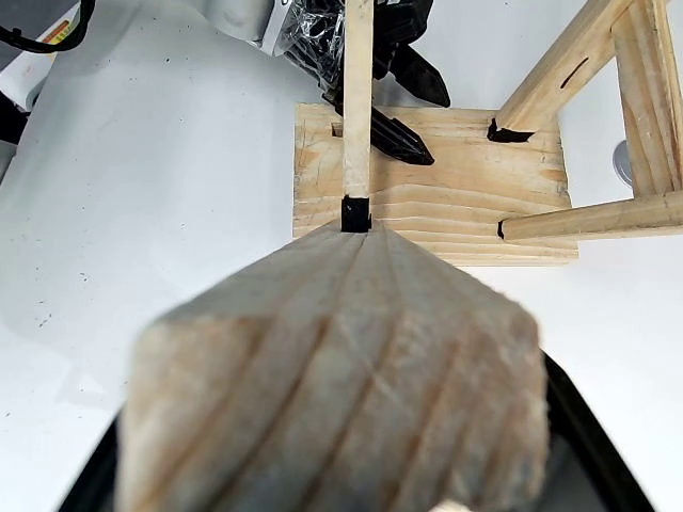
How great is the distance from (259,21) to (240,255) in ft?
0.538

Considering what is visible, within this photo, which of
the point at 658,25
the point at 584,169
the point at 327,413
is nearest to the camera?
the point at 327,413

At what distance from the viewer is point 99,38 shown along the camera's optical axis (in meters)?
0.298

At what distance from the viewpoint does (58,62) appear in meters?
0.290

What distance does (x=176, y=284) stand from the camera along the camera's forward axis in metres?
0.262

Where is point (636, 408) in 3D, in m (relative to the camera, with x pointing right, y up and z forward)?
(0.244, -0.120, 0.273)

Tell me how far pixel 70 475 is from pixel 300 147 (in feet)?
0.977

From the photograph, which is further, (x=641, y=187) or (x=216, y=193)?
(x=216, y=193)

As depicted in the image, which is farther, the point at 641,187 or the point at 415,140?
the point at 415,140

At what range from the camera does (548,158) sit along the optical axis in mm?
280

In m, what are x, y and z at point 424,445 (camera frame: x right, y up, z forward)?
(0.012, -0.028, 0.050)

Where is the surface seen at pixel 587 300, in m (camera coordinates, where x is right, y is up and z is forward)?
(0.211, -0.030, 0.288)

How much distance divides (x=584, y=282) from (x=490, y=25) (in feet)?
0.910

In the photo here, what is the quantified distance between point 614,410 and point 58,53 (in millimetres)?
583

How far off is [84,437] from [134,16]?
371 millimetres

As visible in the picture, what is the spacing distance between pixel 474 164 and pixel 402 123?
0.229 ft

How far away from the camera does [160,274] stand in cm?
26.2

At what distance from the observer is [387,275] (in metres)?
0.079

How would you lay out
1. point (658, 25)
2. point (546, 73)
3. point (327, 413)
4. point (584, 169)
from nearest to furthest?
point (327, 413)
point (658, 25)
point (546, 73)
point (584, 169)

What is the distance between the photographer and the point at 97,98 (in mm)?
286

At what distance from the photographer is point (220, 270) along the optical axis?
10.50 inches

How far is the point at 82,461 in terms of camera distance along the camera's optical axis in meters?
0.233
